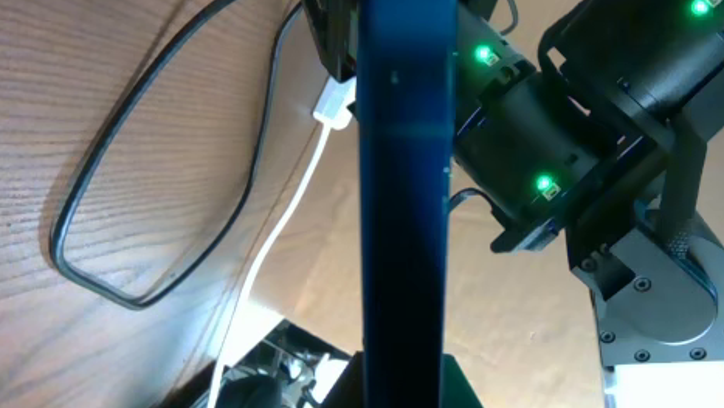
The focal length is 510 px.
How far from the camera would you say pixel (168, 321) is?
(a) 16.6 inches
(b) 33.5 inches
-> (a)
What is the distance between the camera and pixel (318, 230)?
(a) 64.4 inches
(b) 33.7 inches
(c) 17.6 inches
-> (b)
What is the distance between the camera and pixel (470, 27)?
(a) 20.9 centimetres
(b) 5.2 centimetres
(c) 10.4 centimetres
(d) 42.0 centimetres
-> (a)
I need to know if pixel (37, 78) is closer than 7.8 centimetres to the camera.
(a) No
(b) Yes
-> (a)
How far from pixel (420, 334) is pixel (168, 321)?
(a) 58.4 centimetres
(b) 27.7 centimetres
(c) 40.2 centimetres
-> (c)
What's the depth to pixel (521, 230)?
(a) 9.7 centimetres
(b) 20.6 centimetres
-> (b)
